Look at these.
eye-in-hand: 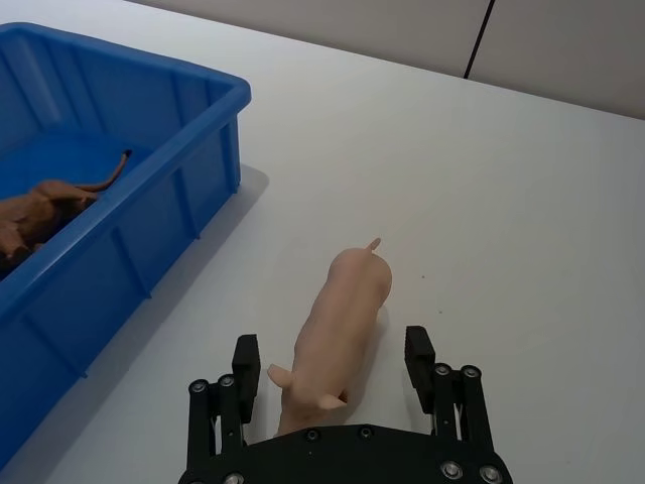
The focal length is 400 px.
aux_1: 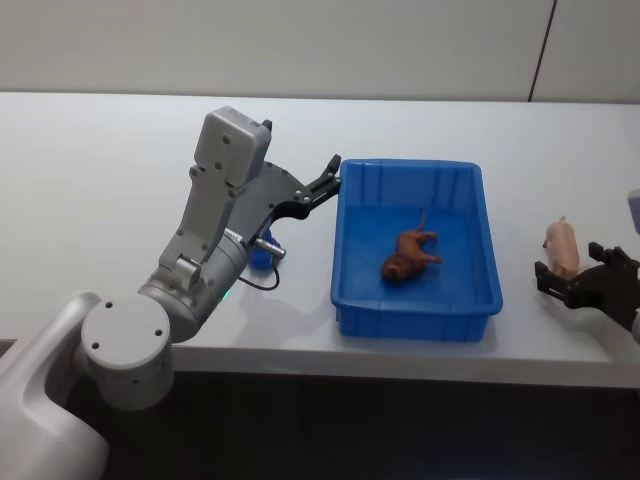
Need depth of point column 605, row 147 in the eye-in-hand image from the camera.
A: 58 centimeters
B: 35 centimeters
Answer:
B
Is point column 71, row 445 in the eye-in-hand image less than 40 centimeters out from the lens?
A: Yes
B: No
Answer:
A
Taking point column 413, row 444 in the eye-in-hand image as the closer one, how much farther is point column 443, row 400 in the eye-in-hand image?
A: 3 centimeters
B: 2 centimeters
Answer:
A
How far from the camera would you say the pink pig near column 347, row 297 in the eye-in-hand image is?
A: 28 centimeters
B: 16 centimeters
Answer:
B
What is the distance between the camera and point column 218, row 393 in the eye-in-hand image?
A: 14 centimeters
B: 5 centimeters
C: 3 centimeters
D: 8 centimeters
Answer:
A
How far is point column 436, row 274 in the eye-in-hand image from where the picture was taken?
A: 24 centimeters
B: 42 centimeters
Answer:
A
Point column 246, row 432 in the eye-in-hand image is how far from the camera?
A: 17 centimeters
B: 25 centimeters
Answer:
A
